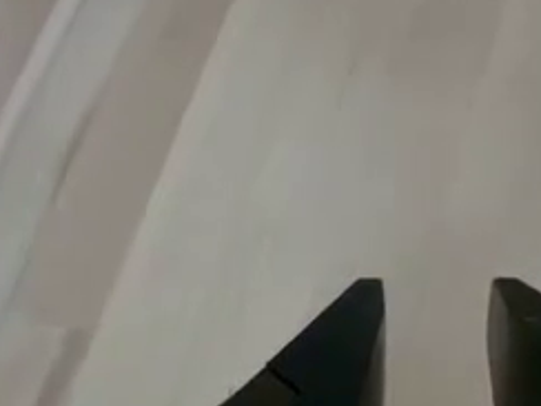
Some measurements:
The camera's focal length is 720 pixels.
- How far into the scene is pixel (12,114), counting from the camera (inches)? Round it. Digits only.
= 16
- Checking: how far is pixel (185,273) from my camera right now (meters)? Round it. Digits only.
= 0.36
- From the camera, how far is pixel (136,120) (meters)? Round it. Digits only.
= 0.38
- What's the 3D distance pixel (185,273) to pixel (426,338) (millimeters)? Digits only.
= 121
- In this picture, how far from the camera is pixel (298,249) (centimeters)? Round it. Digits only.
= 35
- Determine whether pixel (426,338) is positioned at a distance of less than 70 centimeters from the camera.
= yes
